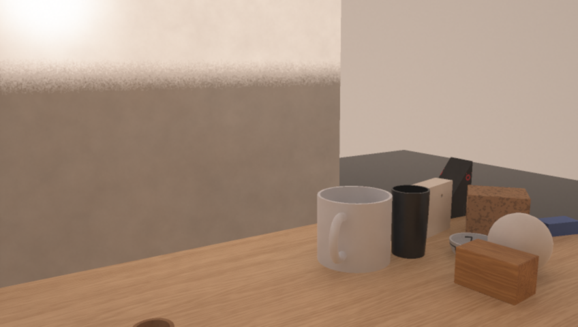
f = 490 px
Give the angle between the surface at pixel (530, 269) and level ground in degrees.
90
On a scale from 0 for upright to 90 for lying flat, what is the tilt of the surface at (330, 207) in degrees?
0
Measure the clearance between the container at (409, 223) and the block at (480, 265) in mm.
66
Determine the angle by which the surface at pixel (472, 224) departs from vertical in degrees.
0
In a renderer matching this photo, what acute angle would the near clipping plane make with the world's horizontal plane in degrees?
79
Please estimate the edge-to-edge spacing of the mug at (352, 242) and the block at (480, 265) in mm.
79
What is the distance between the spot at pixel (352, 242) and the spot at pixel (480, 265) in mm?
134
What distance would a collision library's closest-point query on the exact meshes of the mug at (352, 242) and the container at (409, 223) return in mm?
6
